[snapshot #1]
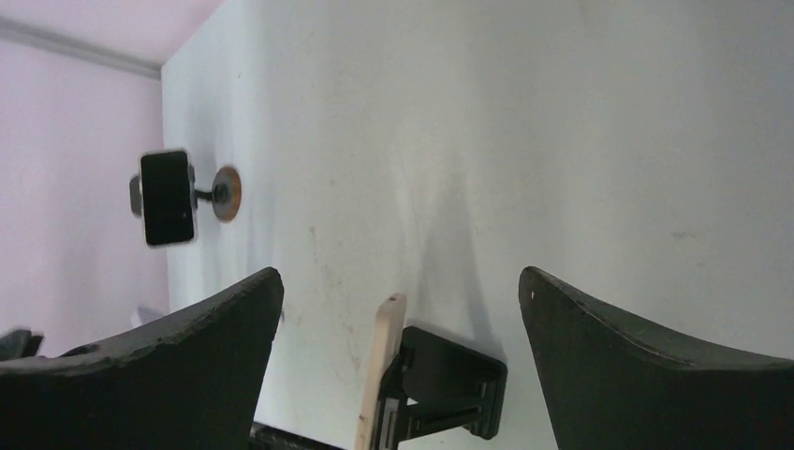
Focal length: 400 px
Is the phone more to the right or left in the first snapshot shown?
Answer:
Left
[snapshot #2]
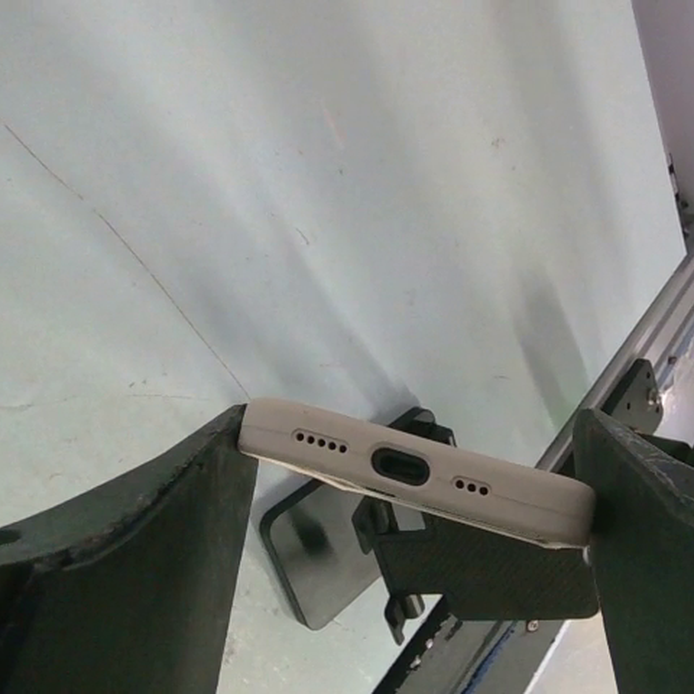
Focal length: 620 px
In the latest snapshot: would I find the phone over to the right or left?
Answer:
Right
